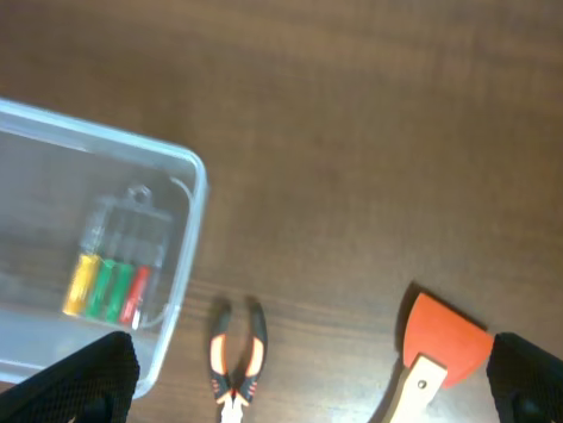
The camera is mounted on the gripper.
### What distance is the point at <344, 366> from the camera at?
~15.2 inches.

### Looking at this photo, what's the depth of the point at <268, 241>?
~15.2 inches.

### Measure how far the point at <124, 349> and the point at <404, 235> are from each other.
~13.3 inches.

### Give me the direct distance from the point at <298, 73> to the point at <33, 112>.
~9.6 inches.

